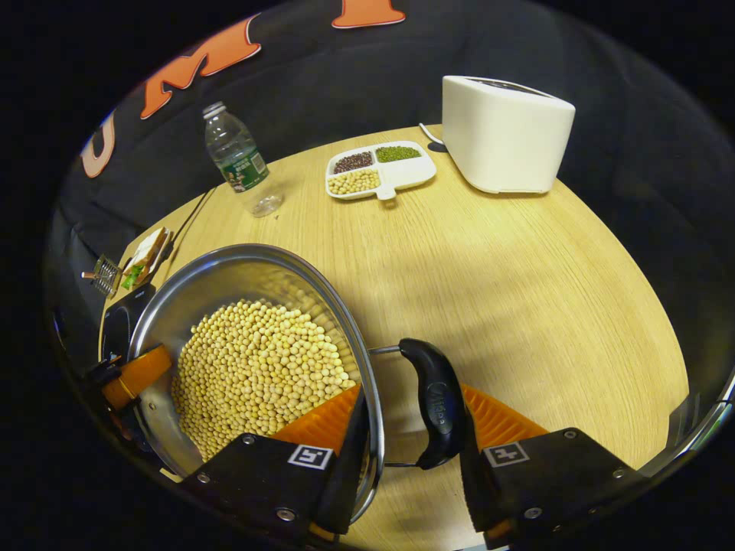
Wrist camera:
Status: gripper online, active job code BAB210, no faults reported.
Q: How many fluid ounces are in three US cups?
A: 24 fluid ounces
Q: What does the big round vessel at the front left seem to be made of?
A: It seems to be made of shiny metal, probably stainless steel.
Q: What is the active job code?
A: The active job code is BAB210.
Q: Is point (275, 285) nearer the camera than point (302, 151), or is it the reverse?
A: Point (275, 285) is nearer.
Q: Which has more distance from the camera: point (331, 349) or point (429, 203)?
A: The farther one is point (429, 203).
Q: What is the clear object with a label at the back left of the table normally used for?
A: It is a bottle, normally used for holding drinks.
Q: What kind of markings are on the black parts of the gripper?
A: Black and white square markers
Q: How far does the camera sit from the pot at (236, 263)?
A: I'd estimate 7.3 inches.
